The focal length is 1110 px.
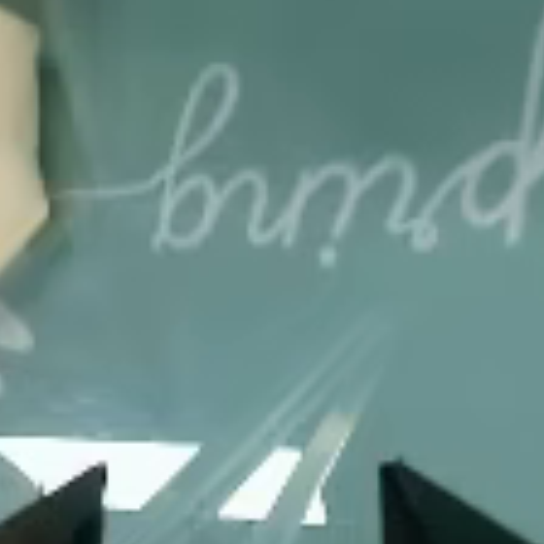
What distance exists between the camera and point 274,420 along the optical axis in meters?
0.253

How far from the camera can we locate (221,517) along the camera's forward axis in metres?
0.273

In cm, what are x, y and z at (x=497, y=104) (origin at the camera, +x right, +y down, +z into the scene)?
(4.0, -3.0, 20.1)

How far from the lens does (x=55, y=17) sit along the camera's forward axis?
242 millimetres

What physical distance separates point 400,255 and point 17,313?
10.8 centimetres

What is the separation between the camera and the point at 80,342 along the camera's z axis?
0.273 meters

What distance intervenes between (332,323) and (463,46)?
66 mm

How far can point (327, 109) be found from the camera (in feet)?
0.715

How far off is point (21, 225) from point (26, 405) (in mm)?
66

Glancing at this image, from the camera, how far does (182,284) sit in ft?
0.824

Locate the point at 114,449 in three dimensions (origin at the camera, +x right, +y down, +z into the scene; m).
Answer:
(-0.040, 0.045, 0.282)

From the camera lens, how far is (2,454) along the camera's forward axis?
303 mm

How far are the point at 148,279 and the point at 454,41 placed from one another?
9.3 centimetres

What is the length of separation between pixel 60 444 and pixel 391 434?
9.6 cm

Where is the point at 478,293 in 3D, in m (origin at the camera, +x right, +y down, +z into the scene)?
(0.040, 0.004, 0.218)

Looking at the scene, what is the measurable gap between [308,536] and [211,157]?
0.093 m

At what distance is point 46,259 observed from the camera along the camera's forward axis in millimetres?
268

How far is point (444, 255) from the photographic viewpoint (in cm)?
21.8
